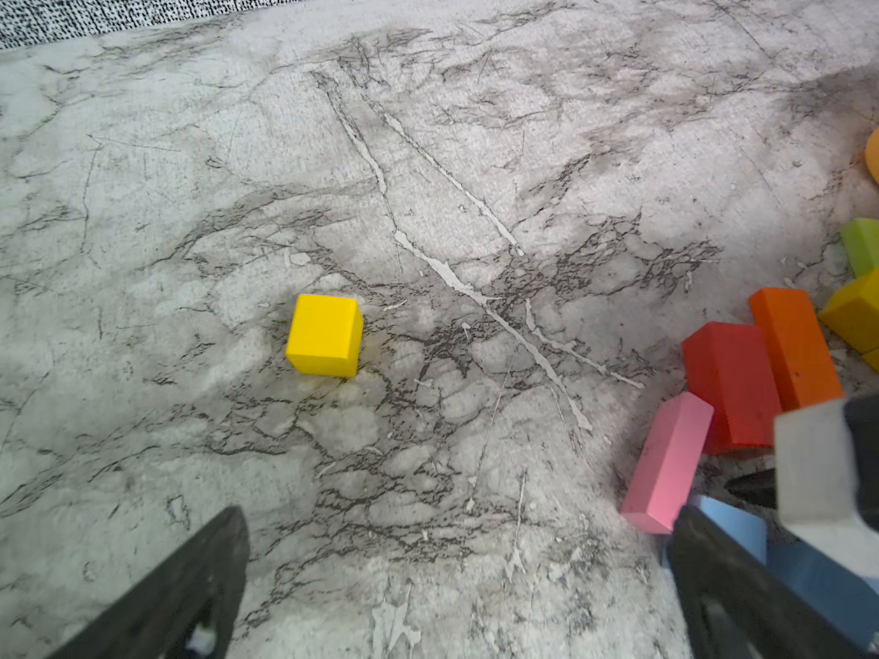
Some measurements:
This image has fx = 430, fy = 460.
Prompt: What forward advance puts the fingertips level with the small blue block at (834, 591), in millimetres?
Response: 39mm forward.

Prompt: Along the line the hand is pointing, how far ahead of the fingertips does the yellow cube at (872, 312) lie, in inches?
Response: The yellow cube at (872, 312) is 5.5in ahead.

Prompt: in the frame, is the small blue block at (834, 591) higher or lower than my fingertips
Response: The small blue block at (834, 591) is lower in the frame.

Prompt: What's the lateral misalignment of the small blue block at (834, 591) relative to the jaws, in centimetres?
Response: Approximately 15.4cm right.

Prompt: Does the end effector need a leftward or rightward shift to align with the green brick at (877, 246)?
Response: Hmm, right.

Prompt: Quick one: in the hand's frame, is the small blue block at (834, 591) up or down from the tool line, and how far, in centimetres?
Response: Move 9.3cm down.

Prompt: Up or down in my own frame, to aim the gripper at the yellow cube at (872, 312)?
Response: You'd move down.

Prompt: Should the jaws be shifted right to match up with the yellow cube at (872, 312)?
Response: yep

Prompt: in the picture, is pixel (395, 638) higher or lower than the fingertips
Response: In the picture, pixel (395, 638) appears lower than the fingertips.

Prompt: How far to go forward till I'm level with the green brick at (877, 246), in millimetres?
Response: Approx. 188mm.

